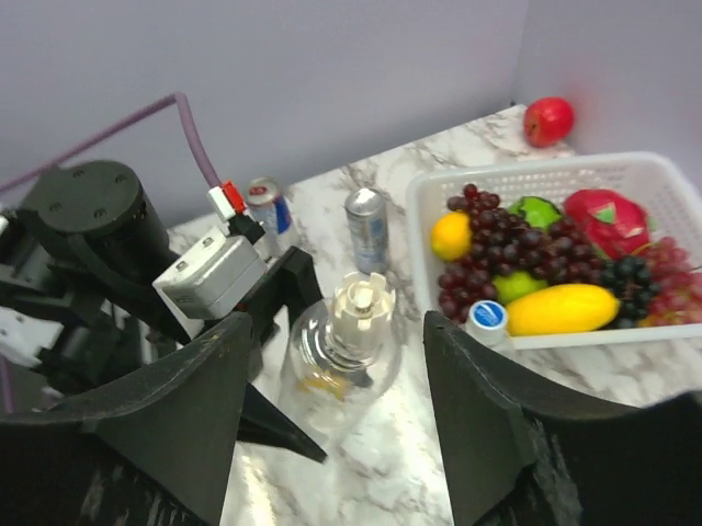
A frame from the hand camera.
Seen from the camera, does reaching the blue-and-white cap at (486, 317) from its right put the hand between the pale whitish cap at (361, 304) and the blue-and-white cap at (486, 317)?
No.

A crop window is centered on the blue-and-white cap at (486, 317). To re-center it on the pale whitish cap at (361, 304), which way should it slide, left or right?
Left.

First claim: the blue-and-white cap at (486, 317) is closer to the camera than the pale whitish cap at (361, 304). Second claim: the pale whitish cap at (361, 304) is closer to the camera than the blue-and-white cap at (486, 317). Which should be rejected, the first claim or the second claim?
The first claim.

